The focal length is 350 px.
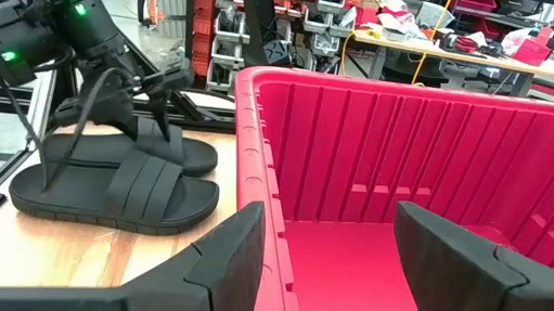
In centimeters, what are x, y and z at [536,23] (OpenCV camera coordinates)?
(311.4, -159.0, 398.5)

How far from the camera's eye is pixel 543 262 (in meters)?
0.452

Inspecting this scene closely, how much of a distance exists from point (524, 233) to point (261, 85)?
0.438 m

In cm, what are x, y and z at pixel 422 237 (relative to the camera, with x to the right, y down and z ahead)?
(3.6, 2.0, 8.4)

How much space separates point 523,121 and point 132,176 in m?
0.516

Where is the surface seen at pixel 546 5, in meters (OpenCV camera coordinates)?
(3.263, -1.809, 3.998)

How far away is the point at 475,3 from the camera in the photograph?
4434 mm

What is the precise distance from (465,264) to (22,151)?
2.107 ft

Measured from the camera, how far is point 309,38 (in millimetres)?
2290

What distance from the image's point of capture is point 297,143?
426 mm

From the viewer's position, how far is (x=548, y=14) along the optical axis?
13.159 feet

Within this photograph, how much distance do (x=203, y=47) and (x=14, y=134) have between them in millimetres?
2183

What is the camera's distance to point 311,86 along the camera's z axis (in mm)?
392

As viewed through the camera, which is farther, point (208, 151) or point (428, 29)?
point (428, 29)

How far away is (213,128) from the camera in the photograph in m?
0.670

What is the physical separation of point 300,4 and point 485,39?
146.2 cm

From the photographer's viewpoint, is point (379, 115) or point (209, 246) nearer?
point (209, 246)

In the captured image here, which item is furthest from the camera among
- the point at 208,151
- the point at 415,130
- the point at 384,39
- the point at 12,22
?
the point at 384,39

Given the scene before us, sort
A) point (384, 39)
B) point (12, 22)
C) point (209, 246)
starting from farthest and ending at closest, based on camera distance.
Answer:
point (384, 39) → point (12, 22) → point (209, 246)

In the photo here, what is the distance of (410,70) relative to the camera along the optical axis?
2.650m

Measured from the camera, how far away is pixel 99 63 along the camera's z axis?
15.95 inches

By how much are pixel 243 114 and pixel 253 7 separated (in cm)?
33.3

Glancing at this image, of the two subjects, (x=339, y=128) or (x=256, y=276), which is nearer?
(x=256, y=276)
